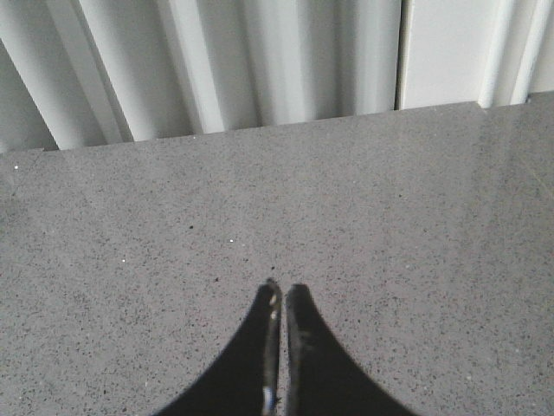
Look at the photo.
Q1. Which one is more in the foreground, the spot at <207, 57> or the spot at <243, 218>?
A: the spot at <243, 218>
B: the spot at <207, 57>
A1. A

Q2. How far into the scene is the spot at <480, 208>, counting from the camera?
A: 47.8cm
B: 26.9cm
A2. A

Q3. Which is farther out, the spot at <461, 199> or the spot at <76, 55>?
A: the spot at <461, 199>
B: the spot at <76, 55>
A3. B

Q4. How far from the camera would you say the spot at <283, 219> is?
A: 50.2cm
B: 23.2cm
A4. A

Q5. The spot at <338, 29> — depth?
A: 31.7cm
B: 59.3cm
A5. B

